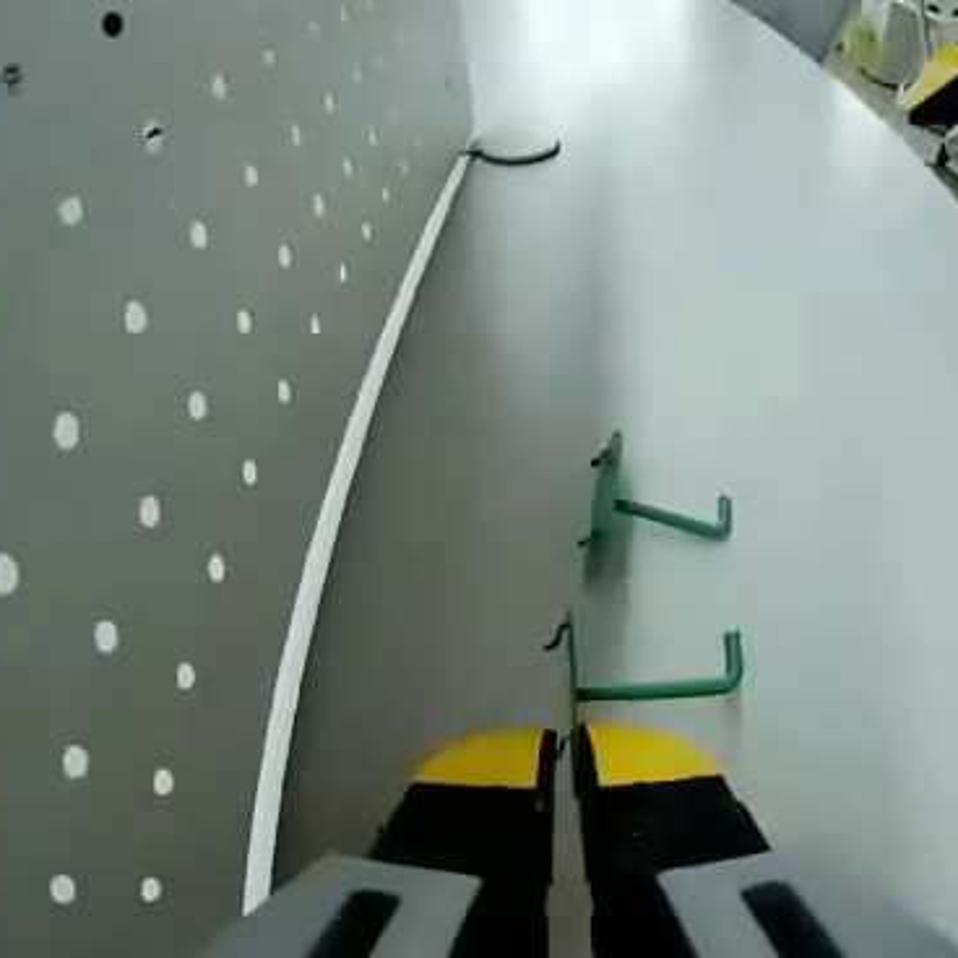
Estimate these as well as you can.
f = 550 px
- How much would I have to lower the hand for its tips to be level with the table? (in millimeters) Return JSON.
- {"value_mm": 17}
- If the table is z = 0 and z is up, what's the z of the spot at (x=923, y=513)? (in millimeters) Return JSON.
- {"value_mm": 0}
